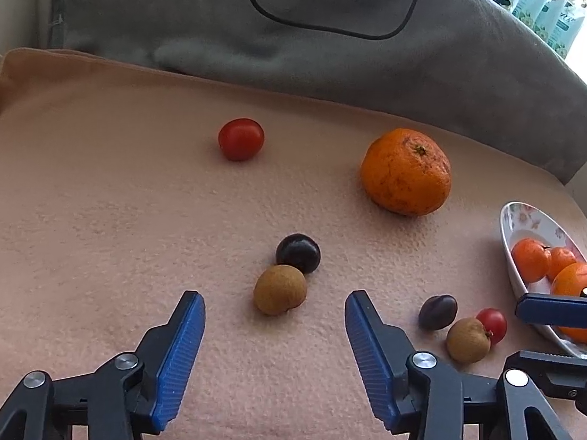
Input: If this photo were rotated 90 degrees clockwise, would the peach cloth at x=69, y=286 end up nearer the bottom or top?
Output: top
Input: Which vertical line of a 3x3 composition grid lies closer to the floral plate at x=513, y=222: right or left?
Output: right
